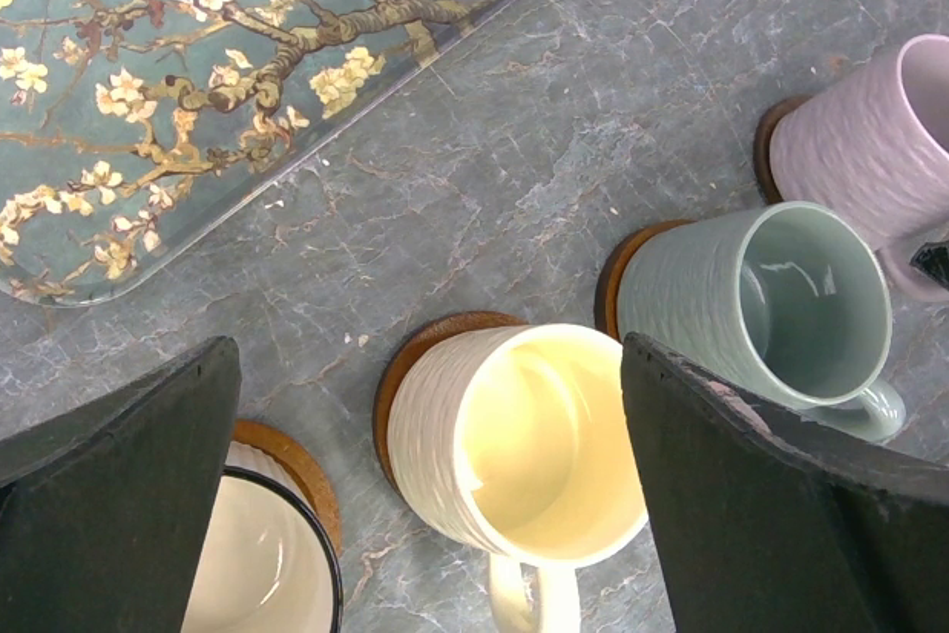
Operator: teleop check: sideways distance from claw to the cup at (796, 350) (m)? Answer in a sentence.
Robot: The horizontal offset in the image from the tool tip to the cup at (796, 350) is 0.184 meters to the right.
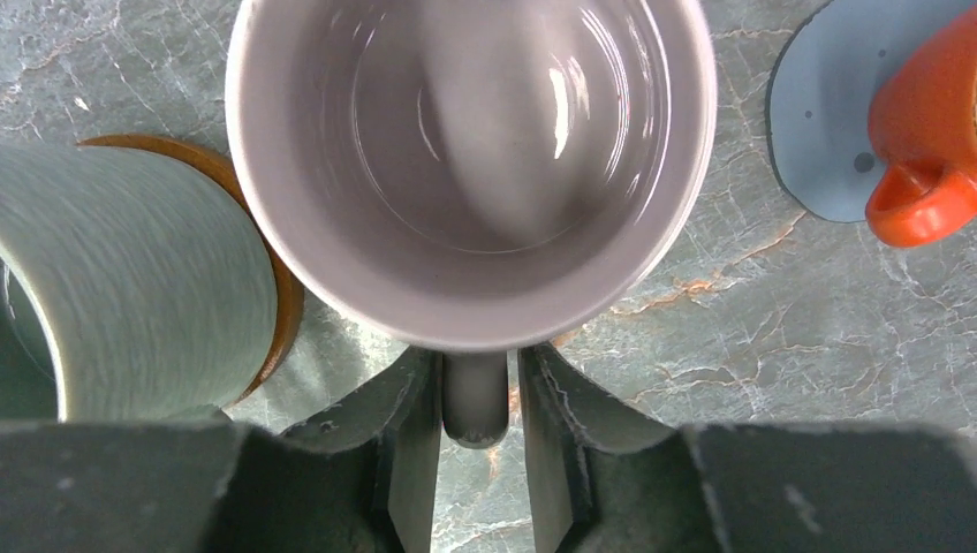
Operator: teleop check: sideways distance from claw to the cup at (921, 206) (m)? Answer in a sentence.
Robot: The horizontal offset in the image from the tool tip to the cup at (921, 206) is 0.114 meters to the right.
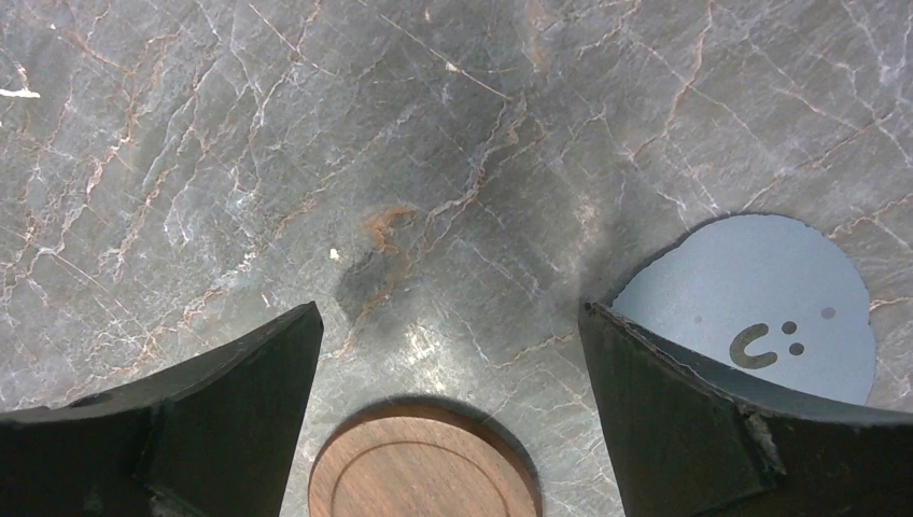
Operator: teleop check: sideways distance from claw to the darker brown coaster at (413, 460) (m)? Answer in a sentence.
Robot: The horizontal offset in the image from the tool tip to the darker brown coaster at (413, 460) is 0.013 meters to the left.
